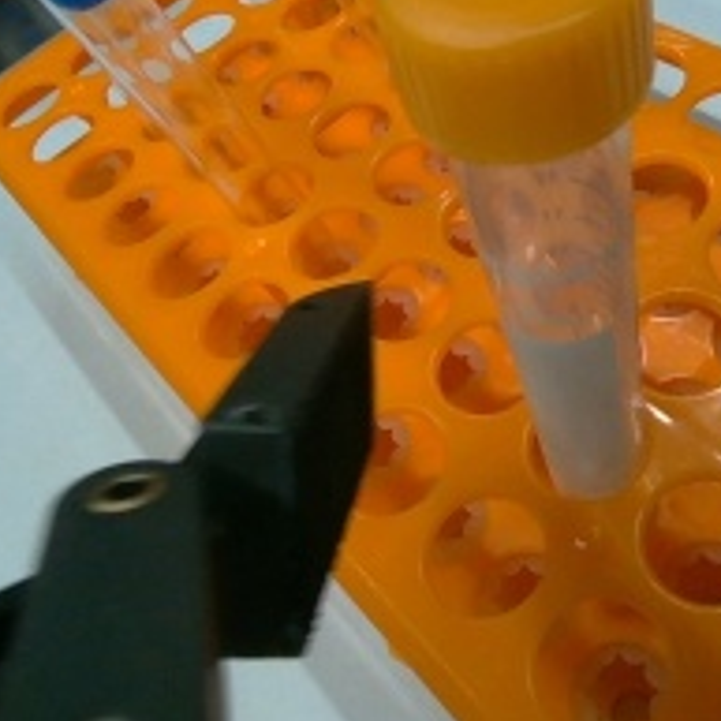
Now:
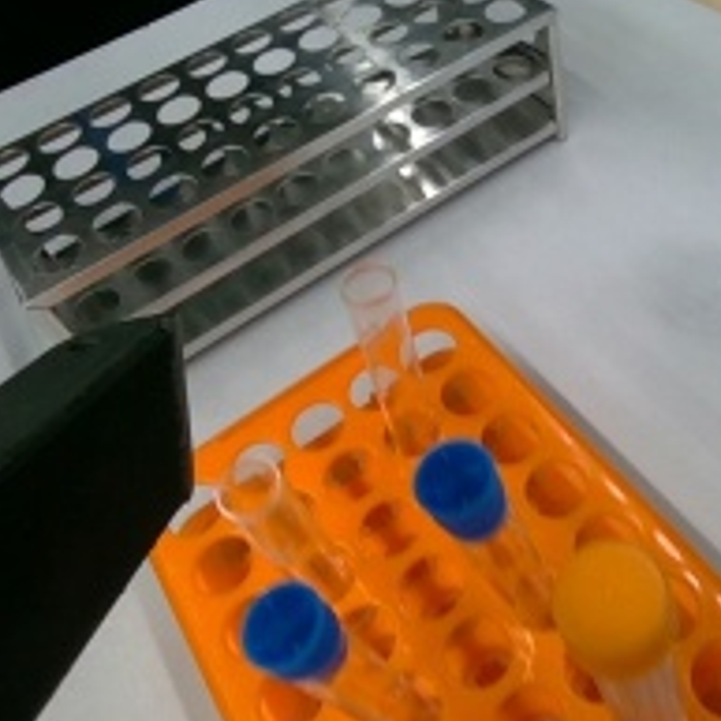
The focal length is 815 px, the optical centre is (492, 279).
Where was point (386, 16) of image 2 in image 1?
out of view
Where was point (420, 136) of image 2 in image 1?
out of view
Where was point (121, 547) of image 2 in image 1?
on the gripper
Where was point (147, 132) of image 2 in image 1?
out of view
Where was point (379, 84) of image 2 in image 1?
out of view
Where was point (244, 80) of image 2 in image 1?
out of view
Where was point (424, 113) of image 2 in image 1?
out of view
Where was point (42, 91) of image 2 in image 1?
out of view
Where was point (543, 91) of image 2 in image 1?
out of view
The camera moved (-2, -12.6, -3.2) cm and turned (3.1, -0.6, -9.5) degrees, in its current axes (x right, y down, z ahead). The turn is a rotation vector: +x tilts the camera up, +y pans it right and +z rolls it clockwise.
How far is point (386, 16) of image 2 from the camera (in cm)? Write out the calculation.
In image 1: out of view, so can't triangulate
Depth by eye: about 37.1 cm
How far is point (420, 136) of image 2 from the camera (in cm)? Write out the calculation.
In image 1: out of view, so can't triangulate
Depth by eye: about 35.9 cm
